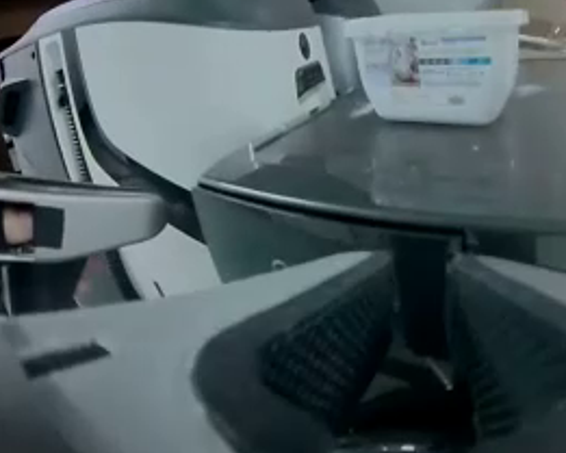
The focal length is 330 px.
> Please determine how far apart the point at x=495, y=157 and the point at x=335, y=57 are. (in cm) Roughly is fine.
90 centimeters.
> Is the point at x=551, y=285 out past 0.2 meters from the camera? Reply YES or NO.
NO.
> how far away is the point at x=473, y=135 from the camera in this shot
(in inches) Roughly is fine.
8 inches.
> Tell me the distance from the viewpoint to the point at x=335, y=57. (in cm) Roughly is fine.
94 centimeters.
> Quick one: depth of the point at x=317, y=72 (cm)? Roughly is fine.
63 centimeters.
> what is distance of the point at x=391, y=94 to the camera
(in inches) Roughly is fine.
10 inches.
